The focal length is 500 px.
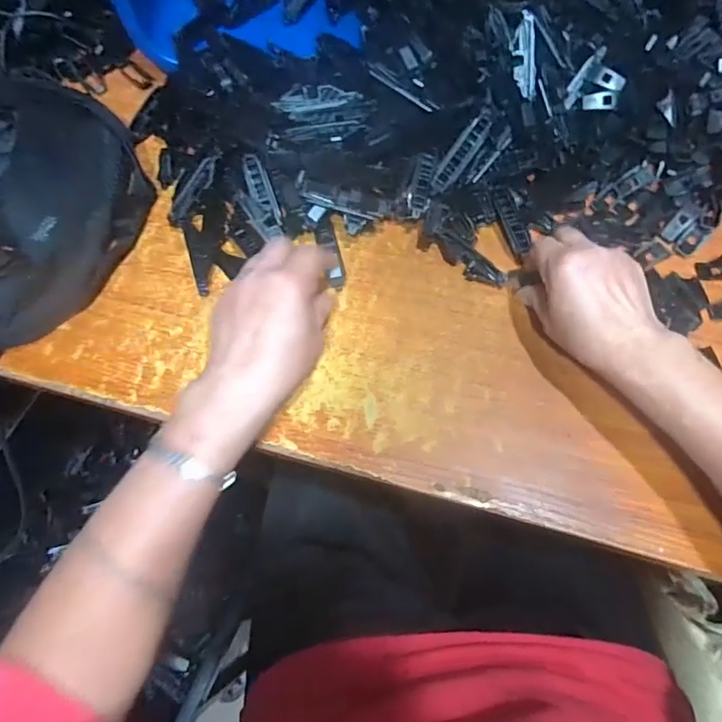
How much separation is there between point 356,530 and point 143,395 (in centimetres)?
23.6

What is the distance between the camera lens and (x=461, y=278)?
450mm

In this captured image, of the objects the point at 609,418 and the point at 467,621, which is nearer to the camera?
the point at 609,418

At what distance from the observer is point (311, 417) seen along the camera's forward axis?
41.0 centimetres

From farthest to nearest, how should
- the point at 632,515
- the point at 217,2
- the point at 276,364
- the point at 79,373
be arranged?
the point at 217,2 > the point at 79,373 > the point at 632,515 > the point at 276,364

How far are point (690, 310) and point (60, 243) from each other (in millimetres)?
551

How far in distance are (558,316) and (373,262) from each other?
0.588 feet

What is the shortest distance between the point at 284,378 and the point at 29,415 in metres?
0.59

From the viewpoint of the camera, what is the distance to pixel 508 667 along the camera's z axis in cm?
38.9

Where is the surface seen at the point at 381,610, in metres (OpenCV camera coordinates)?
(0.020, 0.235, 0.481)

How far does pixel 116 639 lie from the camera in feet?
0.93

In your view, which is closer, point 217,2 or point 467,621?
point 467,621

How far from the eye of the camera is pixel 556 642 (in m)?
0.43

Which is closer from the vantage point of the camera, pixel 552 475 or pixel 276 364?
pixel 276 364

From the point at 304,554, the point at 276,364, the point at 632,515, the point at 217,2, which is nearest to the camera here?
the point at 276,364

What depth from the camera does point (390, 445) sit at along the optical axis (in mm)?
397

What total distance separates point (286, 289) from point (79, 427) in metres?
0.67

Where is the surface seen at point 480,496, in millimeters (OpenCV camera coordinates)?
(91, 102, 379)

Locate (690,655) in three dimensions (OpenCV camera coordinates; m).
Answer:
(0.356, 0.316, 0.533)

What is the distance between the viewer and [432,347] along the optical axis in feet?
1.40

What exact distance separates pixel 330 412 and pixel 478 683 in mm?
227

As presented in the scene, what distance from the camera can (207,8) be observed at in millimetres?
560

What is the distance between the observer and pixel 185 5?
0.56 meters
